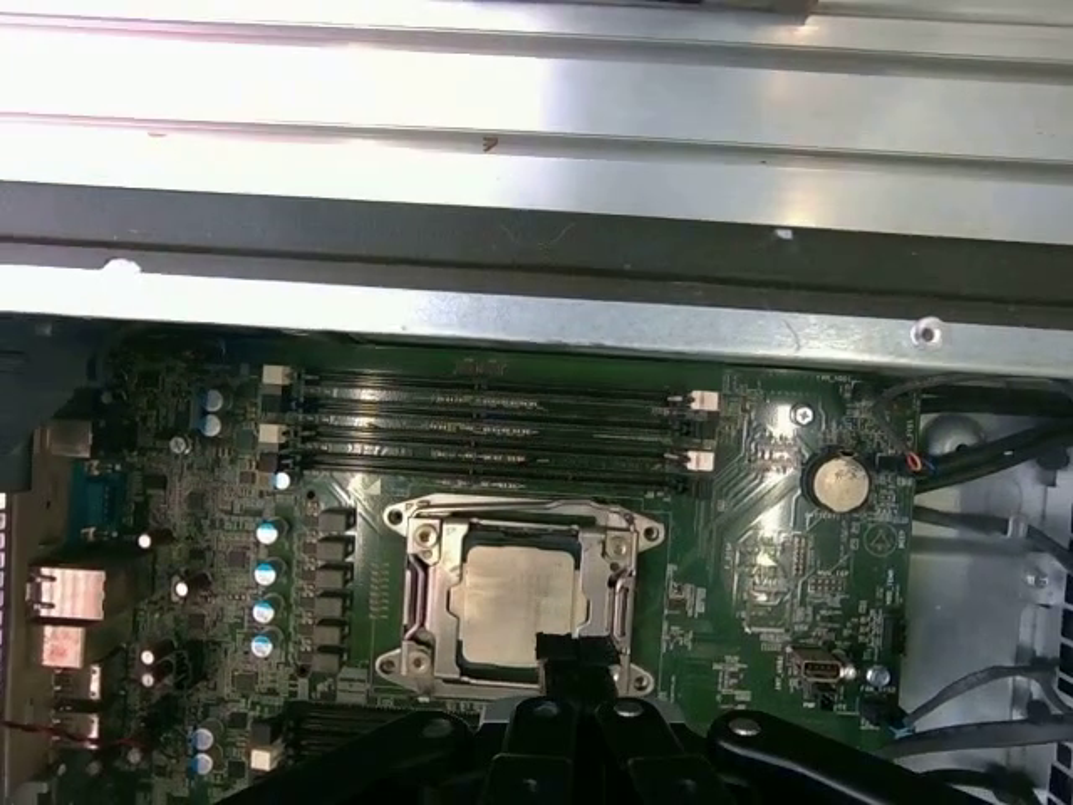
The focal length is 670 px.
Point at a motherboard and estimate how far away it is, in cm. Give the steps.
Pixel: (341, 529)
Endpoints: (39, 564), (906, 586)
Apparent span = sqrt((906 - 39)^2 + (586 - 564)^2) = 867 px
Real span: about 30.8 cm
Depth = focal length * real span / apparent span = 670 * 30.8 / 867 = 23.8 cm
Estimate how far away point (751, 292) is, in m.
0.094
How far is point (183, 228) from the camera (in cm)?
9.5
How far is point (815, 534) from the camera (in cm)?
24.6
